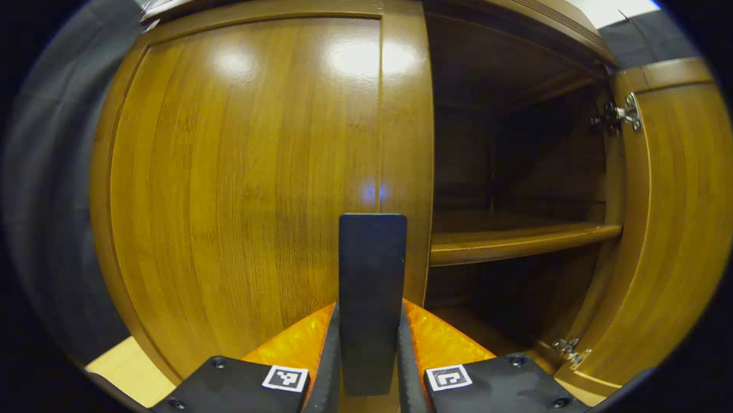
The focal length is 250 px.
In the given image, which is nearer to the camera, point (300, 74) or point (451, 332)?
point (451, 332)

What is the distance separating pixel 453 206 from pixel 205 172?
1.545 ft

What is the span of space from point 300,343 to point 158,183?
146 mm

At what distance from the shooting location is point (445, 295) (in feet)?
1.794

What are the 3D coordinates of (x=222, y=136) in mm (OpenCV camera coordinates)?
(-90, -48, 130)

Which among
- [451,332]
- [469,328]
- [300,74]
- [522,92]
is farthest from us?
[469,328]

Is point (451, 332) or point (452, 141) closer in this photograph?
point (451, 332)

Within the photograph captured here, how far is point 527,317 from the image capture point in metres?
0.341

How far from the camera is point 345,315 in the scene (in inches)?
4.52

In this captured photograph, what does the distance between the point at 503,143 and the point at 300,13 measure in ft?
1.567

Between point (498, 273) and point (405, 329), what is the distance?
1.509 ft

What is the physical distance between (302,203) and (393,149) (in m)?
0.064

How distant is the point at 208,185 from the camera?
5.19 inches

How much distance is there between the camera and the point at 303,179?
0.139 metres

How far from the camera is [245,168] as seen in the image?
13.4cm

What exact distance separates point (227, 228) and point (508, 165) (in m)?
0.498

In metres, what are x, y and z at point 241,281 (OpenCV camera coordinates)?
(-0.081, 0.057, 0.141)

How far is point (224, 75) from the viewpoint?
0.405ft

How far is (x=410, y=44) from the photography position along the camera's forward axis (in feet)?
0.439

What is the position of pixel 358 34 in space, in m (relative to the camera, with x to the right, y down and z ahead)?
(-0.006, -0.132, 0.130)

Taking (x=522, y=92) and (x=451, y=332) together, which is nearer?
(x=451, y=332)

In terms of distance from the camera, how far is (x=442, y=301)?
546 millimetres

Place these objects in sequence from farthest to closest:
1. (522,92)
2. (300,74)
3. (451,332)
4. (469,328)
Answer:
(469,328)
(522,92)
(300,74)
(451,332)
